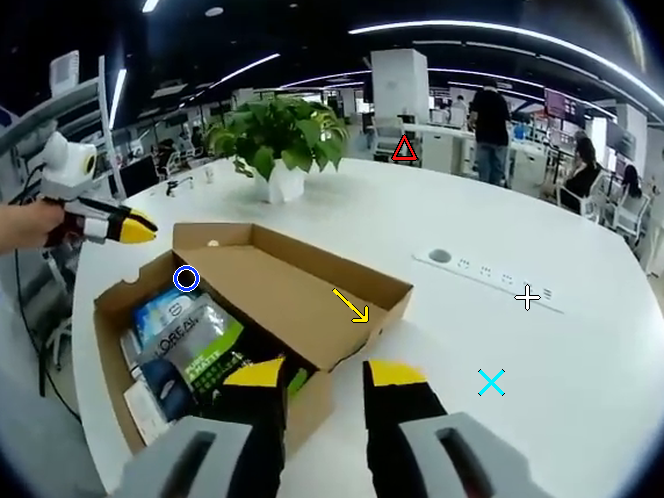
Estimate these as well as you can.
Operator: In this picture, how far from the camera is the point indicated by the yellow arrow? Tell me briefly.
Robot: About 248 mm from the camera.
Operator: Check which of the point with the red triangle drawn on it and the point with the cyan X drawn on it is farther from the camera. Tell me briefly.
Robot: The point with the red triangle drawn on it.
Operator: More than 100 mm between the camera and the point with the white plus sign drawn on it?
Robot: yes
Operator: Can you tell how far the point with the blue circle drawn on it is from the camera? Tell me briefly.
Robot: Close to 302 mm.
